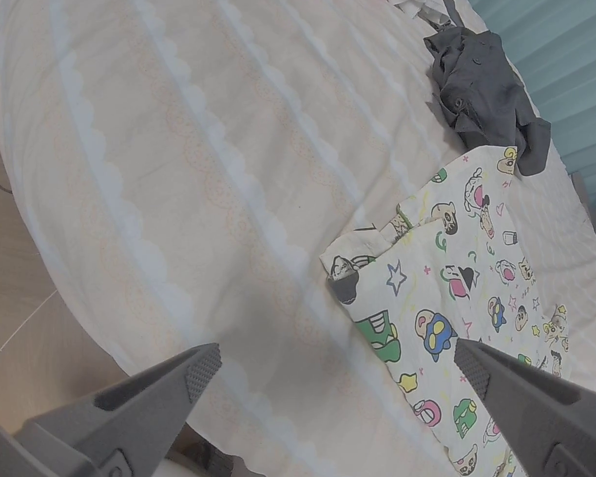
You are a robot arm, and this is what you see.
1. Give me the depth of the spot at 505,257. In cm, please.
29.8
2. I need to know: is the spot at 133,182 over 30 cm from the camera? Answer yes or no.
No
3. how far away is the spot at 201,145 from the camera in this shot
In cm, please.
16.3
4. distance from the spot at 198,356 to the spot at 201,145, in cm?
13.3
